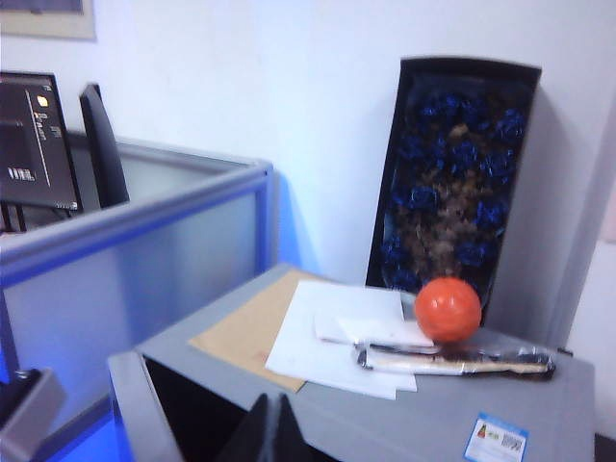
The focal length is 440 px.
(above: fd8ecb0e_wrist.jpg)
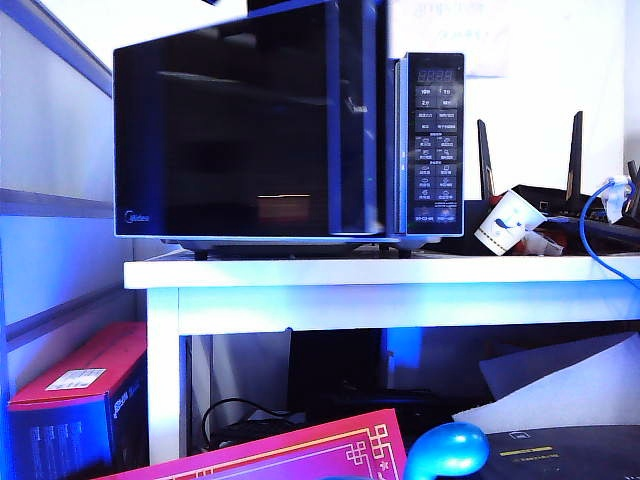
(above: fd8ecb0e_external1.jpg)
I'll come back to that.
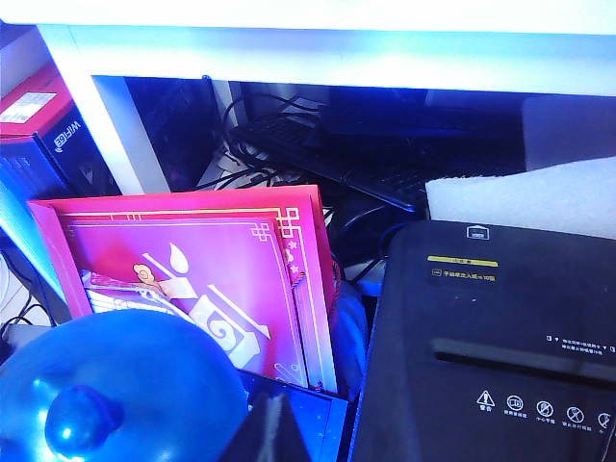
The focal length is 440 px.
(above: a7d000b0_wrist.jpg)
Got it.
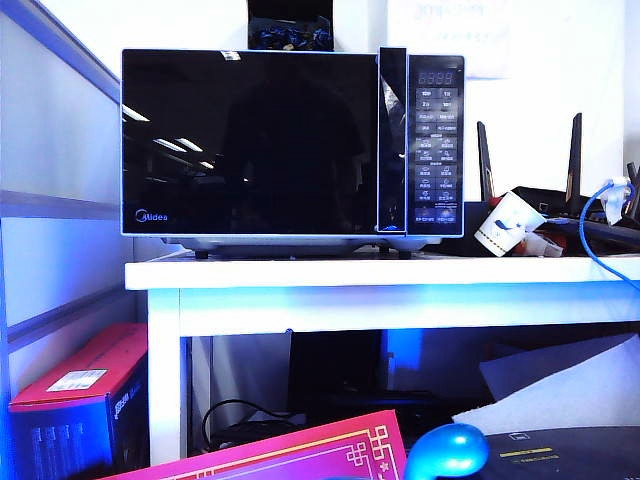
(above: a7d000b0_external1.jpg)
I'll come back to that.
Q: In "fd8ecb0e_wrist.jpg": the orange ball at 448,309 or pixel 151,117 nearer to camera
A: It's the orange ball at 448,309.
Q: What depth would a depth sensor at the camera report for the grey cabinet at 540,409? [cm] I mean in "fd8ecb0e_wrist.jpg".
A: Estimated at 43.8 cm.
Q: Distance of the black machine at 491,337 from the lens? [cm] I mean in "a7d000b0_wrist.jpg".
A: It's 37.6 cm away.
